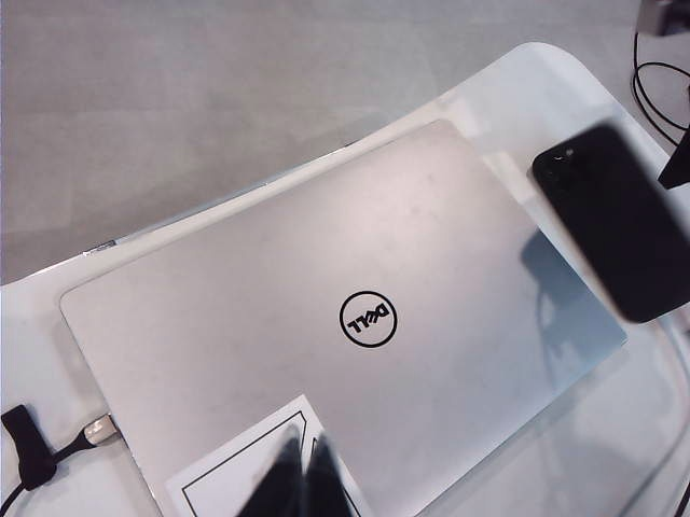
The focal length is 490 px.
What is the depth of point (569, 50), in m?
1.58
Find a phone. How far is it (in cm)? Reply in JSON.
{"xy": [590, 177], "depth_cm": 43.5}
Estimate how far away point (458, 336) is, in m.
0.34
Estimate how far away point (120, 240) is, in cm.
35.1
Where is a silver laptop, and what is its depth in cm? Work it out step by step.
Pixel: (391, 291)
Edge pixels: (133, 452), (557, 255)
Apparent span = √((557 - 133)² + (452 - 255)²) = 468 px
True span ≈ 32.2 cm
Distance = focal length · true span / apparent span = 490 · 32.2 / 468 = 33.7 cm
